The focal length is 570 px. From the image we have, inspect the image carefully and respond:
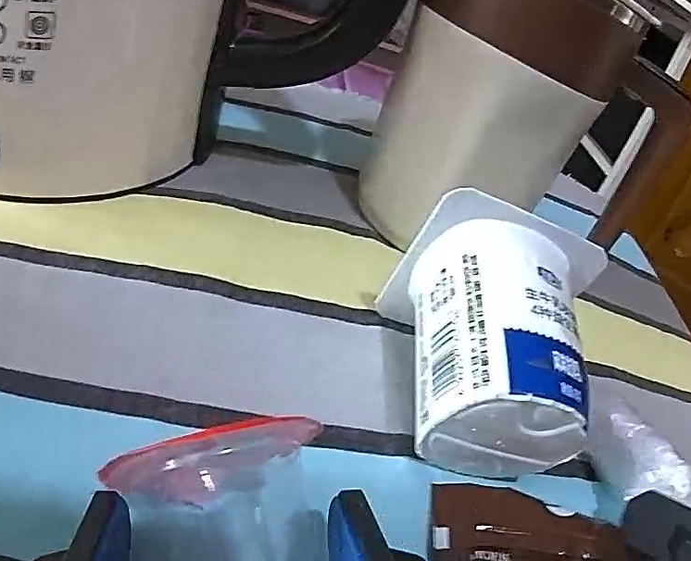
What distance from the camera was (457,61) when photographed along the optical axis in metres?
0.19

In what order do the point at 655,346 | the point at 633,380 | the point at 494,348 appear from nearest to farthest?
the point at 494,348 < the point at 633,380 < the point at 655,346

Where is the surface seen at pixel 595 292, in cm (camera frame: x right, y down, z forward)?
(13.4, 0.3, 28.5)

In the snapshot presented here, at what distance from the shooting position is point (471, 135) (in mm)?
201

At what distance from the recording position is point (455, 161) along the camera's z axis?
20.9cm

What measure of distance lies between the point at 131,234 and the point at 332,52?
0.10 m

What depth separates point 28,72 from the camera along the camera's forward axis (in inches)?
6.12

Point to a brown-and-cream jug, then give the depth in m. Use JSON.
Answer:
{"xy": [500, 99], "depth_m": 0.189}

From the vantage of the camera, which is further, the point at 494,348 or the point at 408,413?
the point at 408,413

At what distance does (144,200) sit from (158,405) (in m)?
0.10

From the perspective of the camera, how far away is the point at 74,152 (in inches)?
7.16

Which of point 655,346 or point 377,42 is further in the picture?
point 655,346

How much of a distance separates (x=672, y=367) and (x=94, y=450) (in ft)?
0.90

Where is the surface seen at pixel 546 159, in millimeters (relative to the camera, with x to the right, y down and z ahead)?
(78, -47, 207)

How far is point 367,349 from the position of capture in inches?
7.37

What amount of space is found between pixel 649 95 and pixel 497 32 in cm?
7.2

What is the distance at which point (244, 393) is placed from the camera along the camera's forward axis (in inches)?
6.12

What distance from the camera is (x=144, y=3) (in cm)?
16.3
